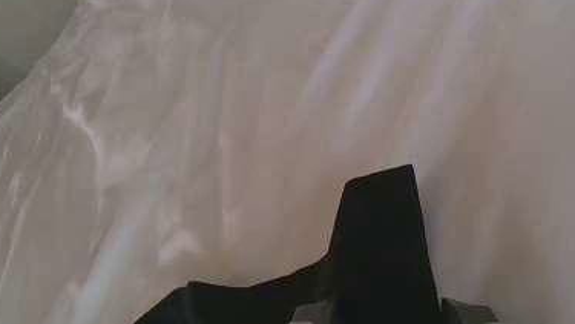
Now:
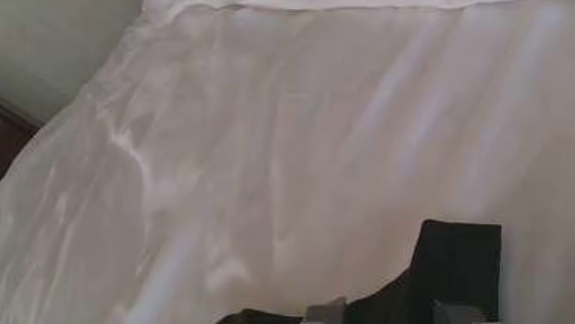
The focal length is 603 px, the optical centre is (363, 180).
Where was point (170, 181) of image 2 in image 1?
[122, 156]
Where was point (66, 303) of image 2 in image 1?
[20, 283]
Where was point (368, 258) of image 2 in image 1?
[313, 227]
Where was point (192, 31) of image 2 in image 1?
[143, 1]
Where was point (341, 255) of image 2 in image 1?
[286, 225]
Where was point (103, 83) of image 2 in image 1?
[56, 57]
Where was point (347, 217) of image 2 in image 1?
[292, 186]
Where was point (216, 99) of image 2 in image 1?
[167, 70]
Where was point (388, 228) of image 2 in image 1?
[332, 196]
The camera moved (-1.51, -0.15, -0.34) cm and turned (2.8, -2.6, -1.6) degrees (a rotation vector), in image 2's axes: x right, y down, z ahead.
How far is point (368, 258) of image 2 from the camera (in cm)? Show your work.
Same point in image 1: (313, 227)
Lens distortion: small
With the camera's turn undone = (313, 227) rotated by (-2.8, 2.6, 1.6) degrees = (339, 256)
Disparity in x = 339 - 368 = -29 px
Pixels from centre = 339 - 363 = -24 px
Depth = (focal length * move right - pixels from centre * move ahead) / disparity = (603 * (-1.51) - (-24) * (-0.34)) / (-29) = (-910.53 - 8.16) / (-29) = -918.69 / (-29) = 31.7 cm
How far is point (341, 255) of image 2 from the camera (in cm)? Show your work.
Same point in image 1: (286, 225)
Lens distortion: small
With the camera's turn undone = (286, 225) rotated by (-2.8, 2.6, 1.6) degrees = (312, 253)
Disparity in x = 312 - 341 = -29 px
Pixels from centre = 312 - 363 = -51 px
Depth = (focal length * move right - pixels from centre * move ahead) / disparity = (603 * (-1.51) - (-51) * (-0.34)) / (-29) = (-910.53 - 17.34) / (-29) = -927.87 / (-29) = 32.0 cm
